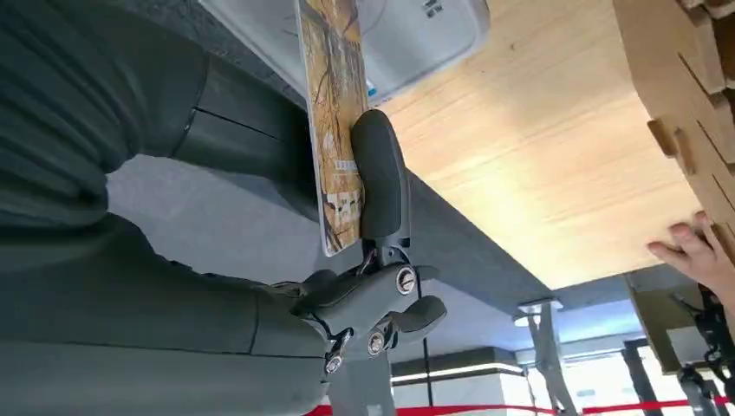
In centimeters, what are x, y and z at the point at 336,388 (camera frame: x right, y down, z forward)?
(-9.4, 53.2, 111.5)

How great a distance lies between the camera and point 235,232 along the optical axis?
1990 mm

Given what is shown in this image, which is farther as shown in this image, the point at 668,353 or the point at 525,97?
the point at 668,353

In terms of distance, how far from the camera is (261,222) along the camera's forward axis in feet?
6.259

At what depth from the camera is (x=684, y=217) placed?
362 millimetres

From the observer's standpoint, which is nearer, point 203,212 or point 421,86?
point 421,86

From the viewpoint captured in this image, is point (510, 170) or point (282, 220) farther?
point (282, 220)

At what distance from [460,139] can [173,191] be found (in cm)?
165.5

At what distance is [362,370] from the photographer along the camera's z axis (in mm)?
1143

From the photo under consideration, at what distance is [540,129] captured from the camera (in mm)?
243

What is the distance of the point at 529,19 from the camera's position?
0.579ft

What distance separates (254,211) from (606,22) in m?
1.778

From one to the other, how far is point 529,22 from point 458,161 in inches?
4.21

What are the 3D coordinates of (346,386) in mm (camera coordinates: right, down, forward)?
(-64, 516, 1091)

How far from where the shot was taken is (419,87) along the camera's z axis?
20.9 centimetres

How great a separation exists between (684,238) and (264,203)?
1.595 meters

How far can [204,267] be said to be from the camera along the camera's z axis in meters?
2.373
